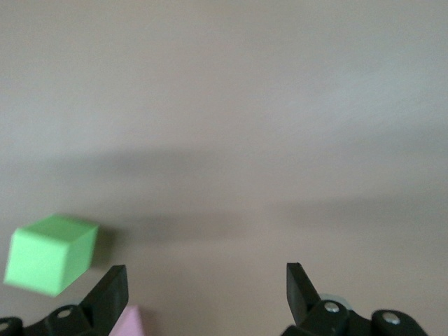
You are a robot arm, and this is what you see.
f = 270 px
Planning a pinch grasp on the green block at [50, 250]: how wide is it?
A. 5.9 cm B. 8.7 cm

B

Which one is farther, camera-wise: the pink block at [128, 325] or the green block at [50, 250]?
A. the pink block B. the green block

A

